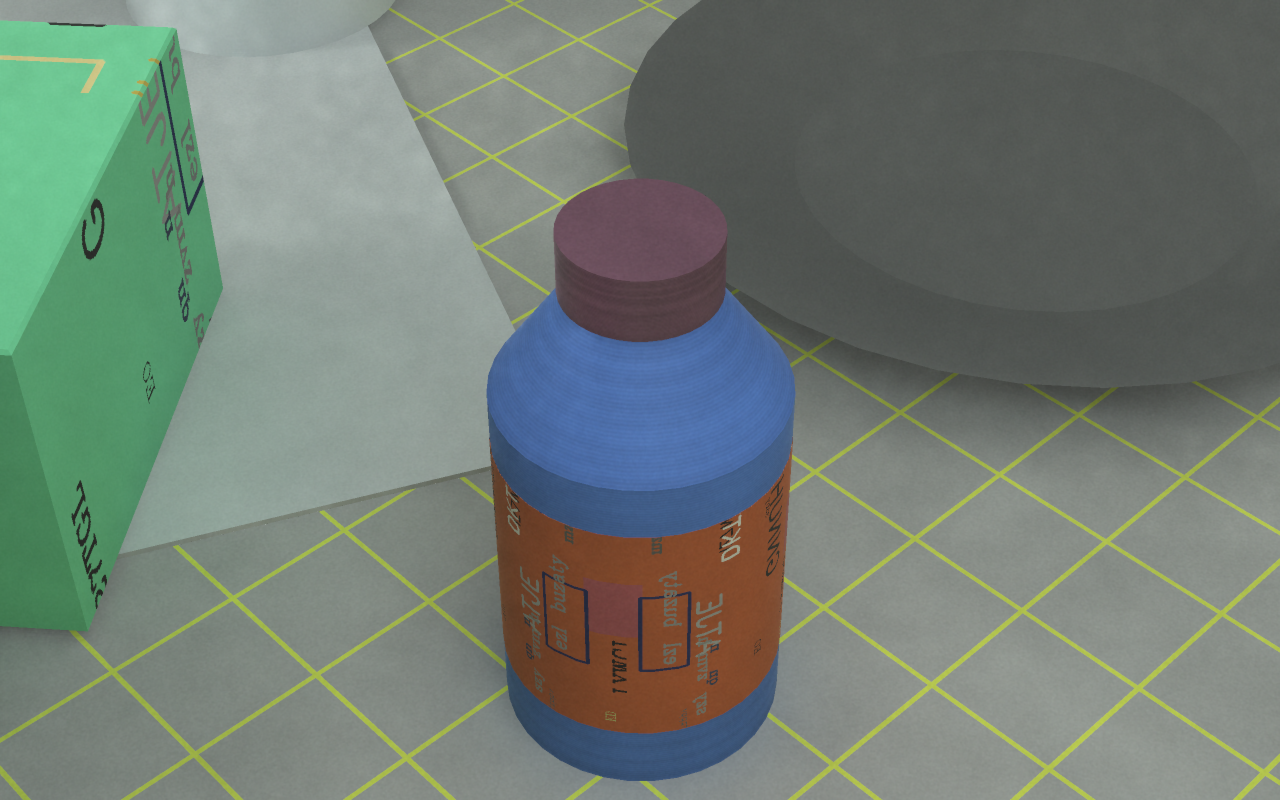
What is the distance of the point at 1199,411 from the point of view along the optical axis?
477 millimetres

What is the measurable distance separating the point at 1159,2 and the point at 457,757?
0.340 metres

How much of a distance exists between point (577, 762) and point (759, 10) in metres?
0.277

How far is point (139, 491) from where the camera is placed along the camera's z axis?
0.451 m

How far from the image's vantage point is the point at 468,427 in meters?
0.471

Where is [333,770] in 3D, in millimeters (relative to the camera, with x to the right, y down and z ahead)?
(-62, 75, 396)

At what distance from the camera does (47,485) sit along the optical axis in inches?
15.46

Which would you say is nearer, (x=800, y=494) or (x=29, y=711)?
(x=29, y=711)

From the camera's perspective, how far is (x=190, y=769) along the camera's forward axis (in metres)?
0.396

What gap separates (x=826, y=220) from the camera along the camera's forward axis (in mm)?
530

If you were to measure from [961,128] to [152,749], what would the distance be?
0.960ft

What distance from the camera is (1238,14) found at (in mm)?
589

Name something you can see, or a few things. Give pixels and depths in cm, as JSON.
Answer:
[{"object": "plate", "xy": [988, 176], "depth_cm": 54.5}]

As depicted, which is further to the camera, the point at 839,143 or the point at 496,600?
the point at 839,143

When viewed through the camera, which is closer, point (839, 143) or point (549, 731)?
point (549, 731)

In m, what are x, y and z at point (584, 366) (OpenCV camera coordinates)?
(-0.010, -0.006, 0.340)

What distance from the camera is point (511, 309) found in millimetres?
508

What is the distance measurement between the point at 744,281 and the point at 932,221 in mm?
72
